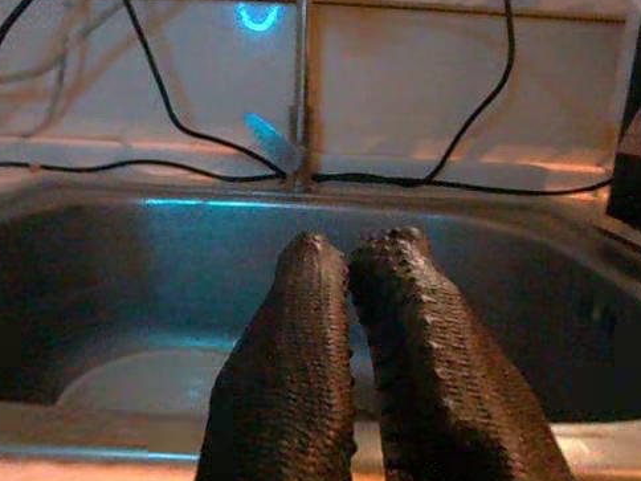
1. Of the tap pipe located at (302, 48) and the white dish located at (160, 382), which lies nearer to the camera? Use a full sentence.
In the comparison between the tap pipe located at (302, 48) and the white dish located at (160, 382), the closer to the camera is the white dish.
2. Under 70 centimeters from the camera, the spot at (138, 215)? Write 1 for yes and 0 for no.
1
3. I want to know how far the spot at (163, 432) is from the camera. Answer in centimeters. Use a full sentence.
The distance from the camera to the spot at (163, 432) is 16.6 centimeters.
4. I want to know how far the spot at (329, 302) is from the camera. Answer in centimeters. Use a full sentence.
The estimated depth of the spot at (329, 302) from the camera is 7.5 centimeters.
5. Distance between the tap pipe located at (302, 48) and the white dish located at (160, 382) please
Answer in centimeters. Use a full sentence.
The white dish located at (160, 382) lies at a distance from the tap pipe located at (302, 48) of about 33.8 centimeters.
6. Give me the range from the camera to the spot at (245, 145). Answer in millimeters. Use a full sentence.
The spot at (245, 145) lies at roughly 589 millimeters from the camera.
